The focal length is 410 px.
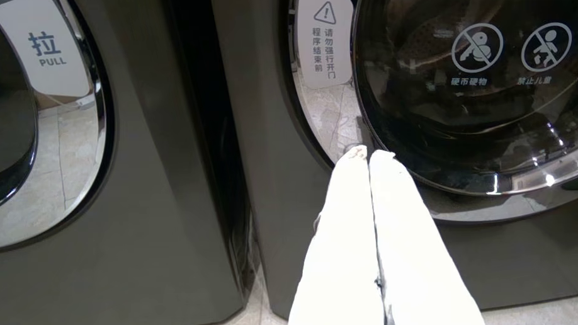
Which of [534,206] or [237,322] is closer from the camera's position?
[534,206]

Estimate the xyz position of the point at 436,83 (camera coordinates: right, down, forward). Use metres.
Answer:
(0.166, -0.089, 0.456)

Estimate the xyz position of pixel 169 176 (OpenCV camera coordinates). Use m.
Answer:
(-0.153, 0.019, 0.554)

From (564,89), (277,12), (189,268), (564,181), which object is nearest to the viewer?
(277,12)

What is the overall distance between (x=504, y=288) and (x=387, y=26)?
58.0 cm

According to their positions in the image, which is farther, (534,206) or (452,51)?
(534,206)

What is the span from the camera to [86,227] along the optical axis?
600 mm

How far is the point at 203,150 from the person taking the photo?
56.6cm

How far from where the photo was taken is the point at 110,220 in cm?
59.6

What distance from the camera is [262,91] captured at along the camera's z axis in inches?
18.30

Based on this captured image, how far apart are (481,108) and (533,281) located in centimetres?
44.6

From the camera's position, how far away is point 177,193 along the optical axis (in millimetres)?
577

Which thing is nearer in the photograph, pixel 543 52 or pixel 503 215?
pixel 543 52

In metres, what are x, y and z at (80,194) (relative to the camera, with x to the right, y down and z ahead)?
(-0.264, 0.042, 0.553)

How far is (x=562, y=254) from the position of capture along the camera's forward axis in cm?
67.2

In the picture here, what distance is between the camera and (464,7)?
40.4cm

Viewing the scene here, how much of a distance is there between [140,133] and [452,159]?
0.38 m

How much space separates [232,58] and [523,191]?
413 mm

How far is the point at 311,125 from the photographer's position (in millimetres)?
481

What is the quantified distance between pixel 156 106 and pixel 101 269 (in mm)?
320

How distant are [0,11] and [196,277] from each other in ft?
1.47

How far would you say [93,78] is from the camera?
1.489ft

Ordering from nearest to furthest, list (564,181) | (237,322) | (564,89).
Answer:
(564,89), (564,181), (237,322)
